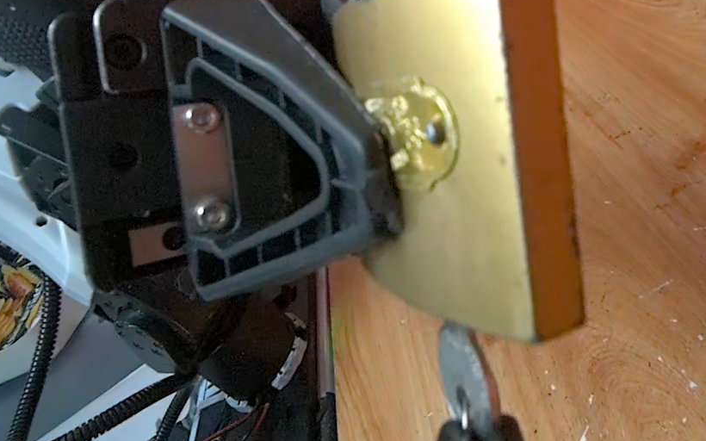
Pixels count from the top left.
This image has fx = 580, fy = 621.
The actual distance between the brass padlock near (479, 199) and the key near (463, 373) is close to 3 centimeters.
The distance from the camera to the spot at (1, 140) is 29 centimeters.
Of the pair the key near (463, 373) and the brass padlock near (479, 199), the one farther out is the key.
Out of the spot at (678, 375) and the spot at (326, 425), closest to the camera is the spot at (678, 375).
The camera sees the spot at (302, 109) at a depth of 11 centimeters.
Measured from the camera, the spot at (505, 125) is 7 centimeters away.
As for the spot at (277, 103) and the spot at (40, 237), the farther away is the spot at (40, 237).
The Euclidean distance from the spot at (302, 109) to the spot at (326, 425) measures 34 centimeters.
